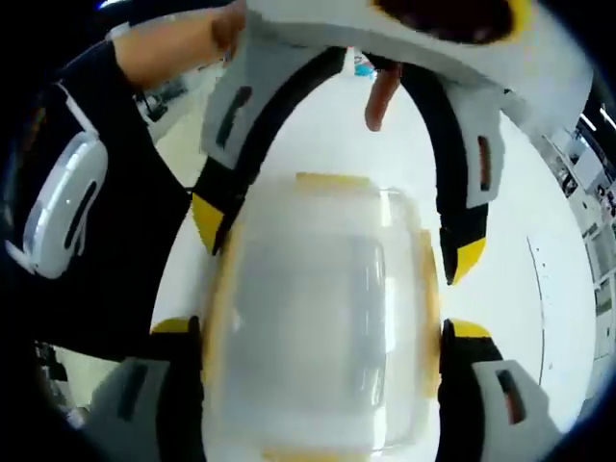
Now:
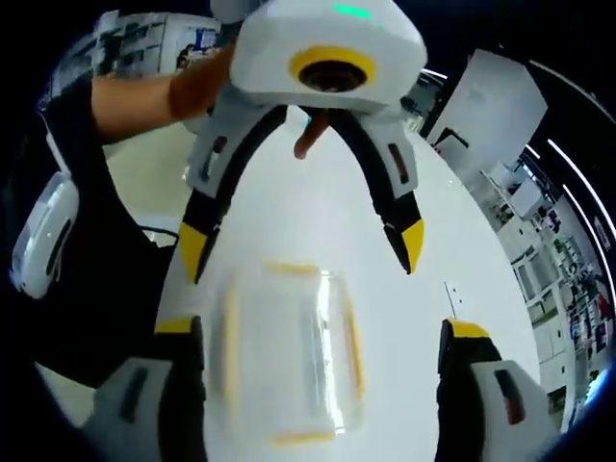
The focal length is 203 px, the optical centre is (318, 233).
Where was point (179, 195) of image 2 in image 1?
hidden
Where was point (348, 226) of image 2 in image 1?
[416, 158]
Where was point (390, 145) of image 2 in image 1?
moved
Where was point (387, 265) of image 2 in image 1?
hidden
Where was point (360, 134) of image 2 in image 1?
moved
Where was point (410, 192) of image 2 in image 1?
moved
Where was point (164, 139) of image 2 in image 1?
hidden
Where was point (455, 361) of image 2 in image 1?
on the gripper
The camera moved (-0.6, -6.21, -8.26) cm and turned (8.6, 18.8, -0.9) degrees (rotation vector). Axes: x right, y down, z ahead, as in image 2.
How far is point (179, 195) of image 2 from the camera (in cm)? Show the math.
Match in image 1: hidden, so can't triangulate
Depth ~ 123.2 cm
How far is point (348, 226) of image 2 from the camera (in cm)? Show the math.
Match in image 1: (416, 158)
Lens distortion: too large to triangulate
Depth ~ 43.8 cm
